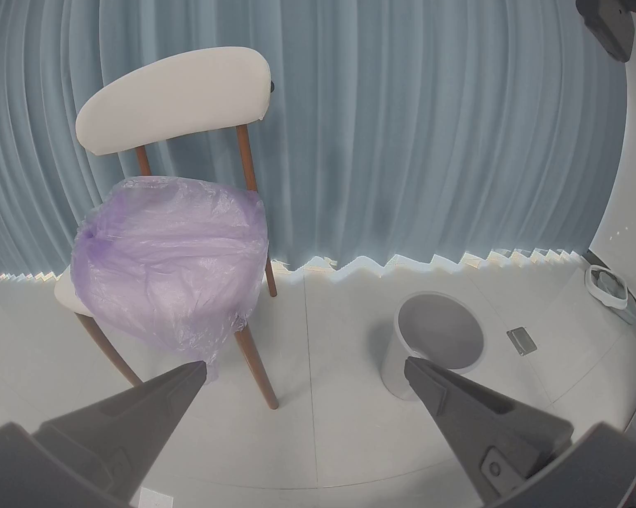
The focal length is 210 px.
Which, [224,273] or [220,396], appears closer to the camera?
[224,273]

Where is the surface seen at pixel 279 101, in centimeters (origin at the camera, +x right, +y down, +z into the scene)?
(-10.4, -44.0, 52.8)

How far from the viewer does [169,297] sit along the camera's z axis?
20.9cm

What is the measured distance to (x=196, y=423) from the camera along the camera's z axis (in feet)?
1.343

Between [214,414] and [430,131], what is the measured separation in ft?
3.751

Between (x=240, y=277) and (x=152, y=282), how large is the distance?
0.115m

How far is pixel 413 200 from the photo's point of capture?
84.4 cm

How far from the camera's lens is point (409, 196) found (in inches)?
32.87

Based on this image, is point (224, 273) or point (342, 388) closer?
point (224, 273)

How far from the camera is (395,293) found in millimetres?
844

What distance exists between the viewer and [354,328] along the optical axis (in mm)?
704

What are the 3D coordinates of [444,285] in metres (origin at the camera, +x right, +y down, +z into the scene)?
(0.567, 0.139, 0.880)

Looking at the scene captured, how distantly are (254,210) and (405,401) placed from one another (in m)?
0.622

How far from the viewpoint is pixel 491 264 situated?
101.2 cm

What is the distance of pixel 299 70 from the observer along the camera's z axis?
0.508 meters

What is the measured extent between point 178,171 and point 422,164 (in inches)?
35.09

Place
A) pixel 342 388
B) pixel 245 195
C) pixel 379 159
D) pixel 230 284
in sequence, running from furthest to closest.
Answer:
pixel 379 159 > pixel 342 388 > pixel 245 195 > pixel 230 284

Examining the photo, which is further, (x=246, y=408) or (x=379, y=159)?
(x=379, y=159)

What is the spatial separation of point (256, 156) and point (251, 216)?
15.98 inches

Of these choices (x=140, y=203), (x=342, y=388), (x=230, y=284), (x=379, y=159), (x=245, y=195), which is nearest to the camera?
(x=230, y=284)

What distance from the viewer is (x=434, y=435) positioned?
41.0 cm

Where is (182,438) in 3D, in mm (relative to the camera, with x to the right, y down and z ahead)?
(-338, 478, 369)
